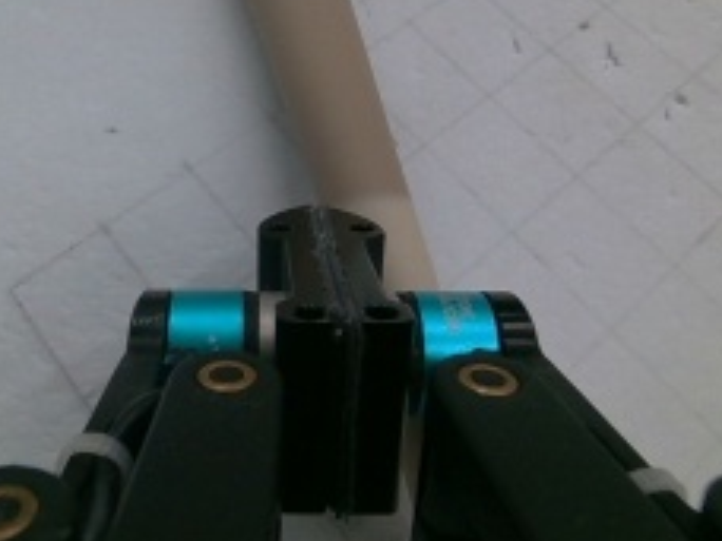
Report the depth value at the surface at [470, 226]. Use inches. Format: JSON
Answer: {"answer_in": 5.2}
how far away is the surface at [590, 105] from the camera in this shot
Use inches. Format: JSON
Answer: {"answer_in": 5.9}
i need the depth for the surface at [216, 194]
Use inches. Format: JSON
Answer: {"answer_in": 4.9}
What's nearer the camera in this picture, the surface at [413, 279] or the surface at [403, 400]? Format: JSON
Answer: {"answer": "surface at [403, 400]"}
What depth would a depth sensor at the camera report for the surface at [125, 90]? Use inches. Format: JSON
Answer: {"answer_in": 5.1}
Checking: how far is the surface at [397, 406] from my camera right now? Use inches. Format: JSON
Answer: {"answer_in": 3.0}
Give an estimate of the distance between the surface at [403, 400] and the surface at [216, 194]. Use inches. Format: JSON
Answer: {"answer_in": 2.5}
